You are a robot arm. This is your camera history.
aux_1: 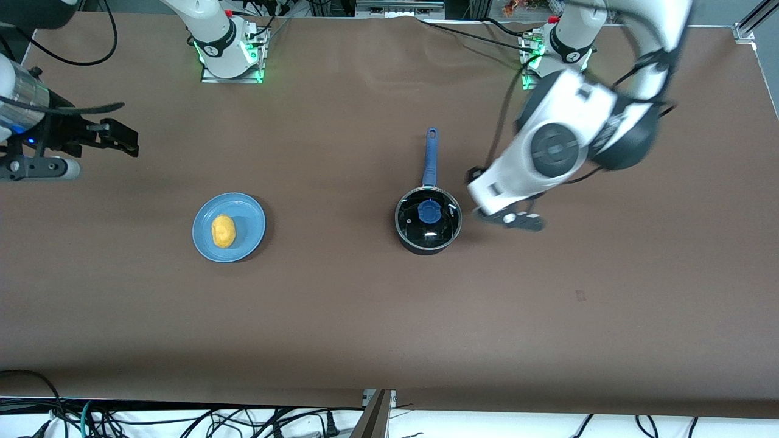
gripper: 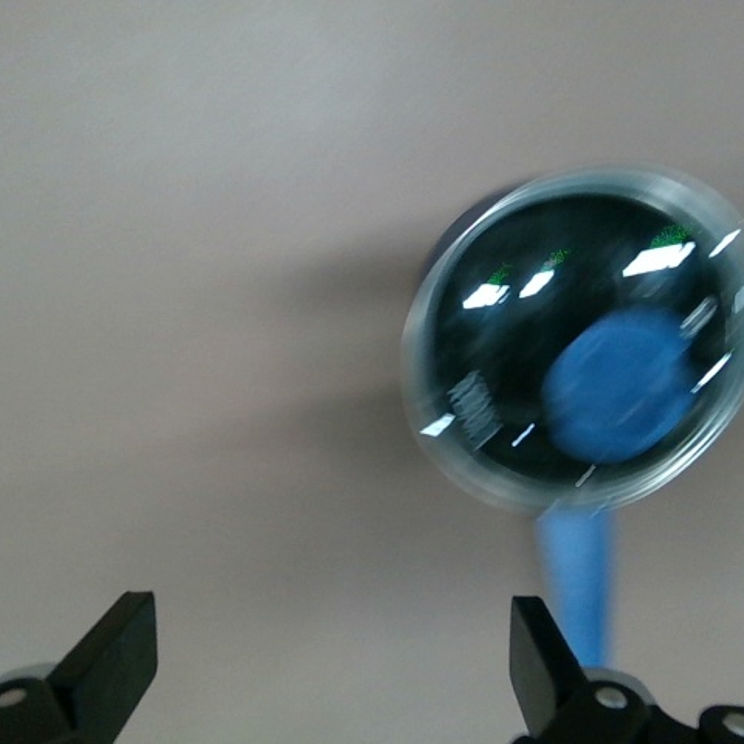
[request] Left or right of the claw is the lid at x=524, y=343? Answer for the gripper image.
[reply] Should be right.
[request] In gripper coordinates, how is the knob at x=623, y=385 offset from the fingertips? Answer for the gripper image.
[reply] Looks like 12 centimeters right, 5 centimeters up and 10 centimeters forward.
